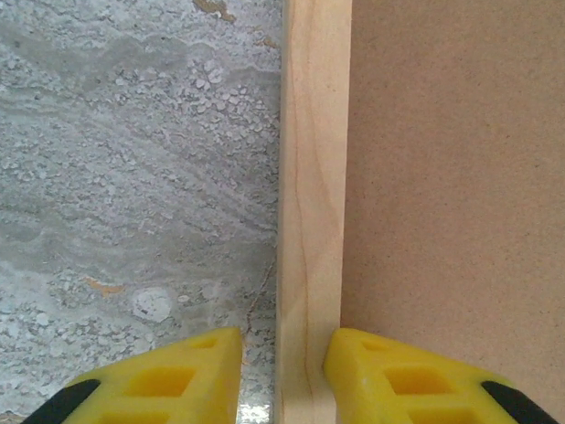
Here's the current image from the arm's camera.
How far is point x=20, y=312 away from point x=70, y=94?
(A) 3.4 centimetres
(B) 6.0 centimetres
(C) 10.7 centimetres
-> (B)
How far is point x=70, y=94 from me, looking through this camera?
(A) 17.1 centimetres
(B) 31.7 centimetres
(C) 9.2 centimetres
(D) 5.0 centimetres
-> (C)
What's the camera depth reading for point x=324, y=372?
(A) 19.8 centimetres
(B) 9.1 centimetres
(C) 4.2 centimetres
-> (B)
Where along the depth axis is point x=325, y=264, counting from the camera?
(A) 8.8 centimetres
(B) 5.5 centimetres
(C) 3.5 centimetres
-> (A)
How far away does point x=239, y=141 sit from the point where this was shot?
(A) 9.8 centimetres
(B) 4.6 centimetres
-> (A)
In this picture, how far from the camera is point x=20, y=312?
(A) 9.6 centimetres
(B) 4.6 centimetres
-> (A)
Tell me the distance between the camera and point x=172, y=359.
(A) 10.9 centimetres
(B) 7.2 centimetres
(C) 4.8 centimetres
(D) 16.4 centimetres
-> (B)
